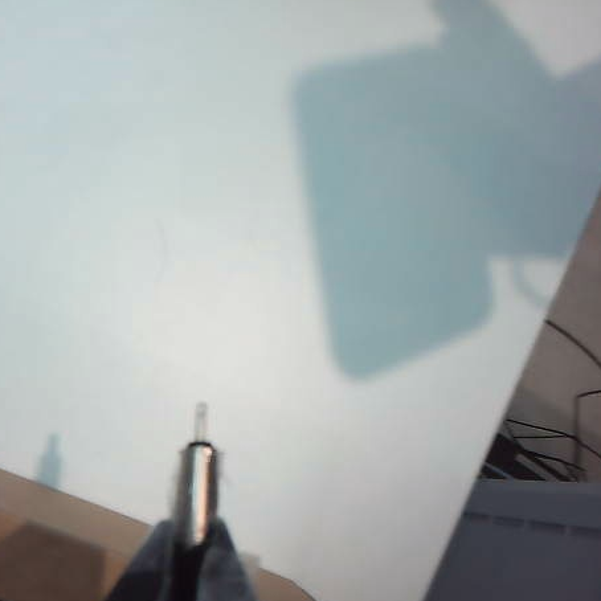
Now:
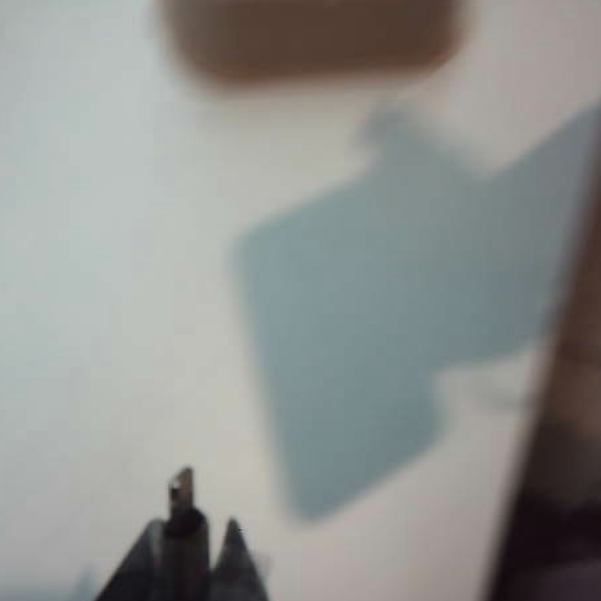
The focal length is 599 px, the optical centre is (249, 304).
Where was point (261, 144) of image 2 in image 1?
out of view
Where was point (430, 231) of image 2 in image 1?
[488, 113]
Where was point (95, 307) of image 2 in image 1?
[131, 88]
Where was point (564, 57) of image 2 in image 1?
out of view
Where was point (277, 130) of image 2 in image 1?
out of view
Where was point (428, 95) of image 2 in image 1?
out of view
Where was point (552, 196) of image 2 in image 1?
out of view
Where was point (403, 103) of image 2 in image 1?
out of view
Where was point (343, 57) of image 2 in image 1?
out of view
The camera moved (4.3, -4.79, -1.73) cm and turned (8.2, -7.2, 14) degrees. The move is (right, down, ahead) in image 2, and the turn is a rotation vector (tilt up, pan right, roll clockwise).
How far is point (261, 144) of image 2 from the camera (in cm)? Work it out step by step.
Same point in image 1: out of view, so can't triangulate
Estimated depth ≈ 34.2 cm
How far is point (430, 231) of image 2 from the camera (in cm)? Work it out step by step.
Same point in image 1: (488, 113)
Lens distortion: small
With the camera's turn undone = (488, 113) rotated by (-8.2, 7.2, -14) degrees = (522, 134)
Shift in y = 134 - 231 = -97 px
Pixels from centre = 134 - 304 = -170 px
Depth = (focal length · move down - pixels from centre · move ahead) / shift = (599 · (-4.79) - (-170) · (-1.73)) / (-97) = (-2869.21 - 294.1) / (-97) = -3163.31 / (-97) = 32.6 cm
